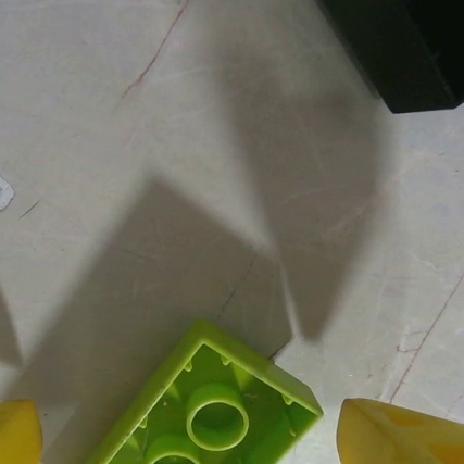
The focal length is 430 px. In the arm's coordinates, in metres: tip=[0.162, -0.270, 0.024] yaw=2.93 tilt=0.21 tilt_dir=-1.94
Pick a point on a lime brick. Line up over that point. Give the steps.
Lime brick: at (218, 417)
Going straight down, the gripper lands at: (188, 423)
Error right in the image ≈ 0.007 m
Error up in the image ≈ 0.001 m
Image right, in the arm's axes = (cos(yaw), sin(yaw)) = (cos(2.93), sin(2.93)) = (-0.978, 0.210)
Image up, in the arm's axes = (-sin(yaw), cos(yaw)) = (-0.210, -0.978)
Move = error right · image right + error up · image up = 0.007 · (-0.978, 0.210) + 0.001 · (-0.210, -0.978) = (-0.007, 0.000) m
New position = tip + move = (0.162, -0.270) + (-0.007, 0.000) = (0.155, -0.270) m
Distance to move = √((-0.007)² + 0.000²) = 0.007 m
Lined up before the move (within 0.02 m)? 0.007 < 0.02, so yes
